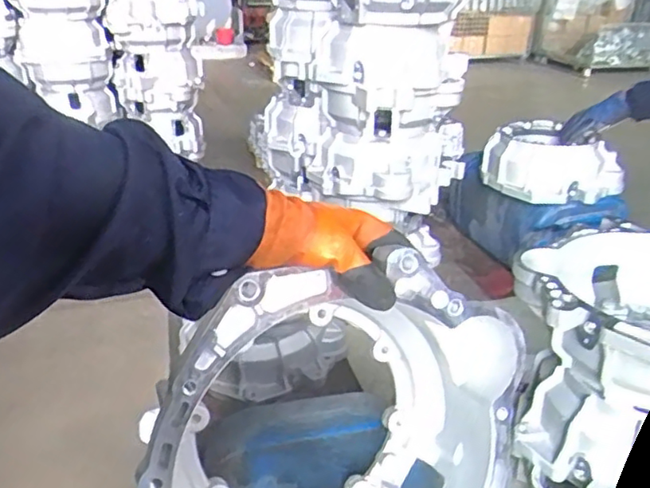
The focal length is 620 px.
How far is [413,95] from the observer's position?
1.334 m

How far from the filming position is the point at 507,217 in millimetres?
1550

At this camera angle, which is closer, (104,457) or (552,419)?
(552,419)

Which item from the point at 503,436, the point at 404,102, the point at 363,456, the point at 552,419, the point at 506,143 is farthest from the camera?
the point at 506,143

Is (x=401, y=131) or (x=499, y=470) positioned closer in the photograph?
(x=499, y=470)

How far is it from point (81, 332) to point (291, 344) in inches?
47.74

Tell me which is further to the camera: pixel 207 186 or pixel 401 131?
pixel 401 131

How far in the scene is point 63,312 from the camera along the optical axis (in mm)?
2196

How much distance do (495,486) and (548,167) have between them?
1.015m

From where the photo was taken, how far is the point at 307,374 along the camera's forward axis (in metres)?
1.217

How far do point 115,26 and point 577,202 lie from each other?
178.2 cm

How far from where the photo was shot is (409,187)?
55.78 inches

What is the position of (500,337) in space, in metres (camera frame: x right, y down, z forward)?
(0.172, 0.092, 0.604)

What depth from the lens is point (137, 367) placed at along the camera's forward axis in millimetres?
2009

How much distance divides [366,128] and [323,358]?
0.538 metres

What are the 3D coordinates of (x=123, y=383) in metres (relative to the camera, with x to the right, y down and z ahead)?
(-0.647, 0.445, 1.971)

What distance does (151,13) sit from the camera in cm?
227.3

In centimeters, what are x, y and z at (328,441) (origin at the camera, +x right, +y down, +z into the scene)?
(0.4, 24.6, 76.8)

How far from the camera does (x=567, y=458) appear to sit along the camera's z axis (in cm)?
82.9

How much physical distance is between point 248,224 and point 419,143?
1038 mm

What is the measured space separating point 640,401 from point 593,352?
0.081 meters

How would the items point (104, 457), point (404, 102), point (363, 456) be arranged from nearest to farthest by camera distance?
point (363, 456) → point (404, 102) → point (104, 457)

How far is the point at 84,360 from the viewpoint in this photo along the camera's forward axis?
6.684ft
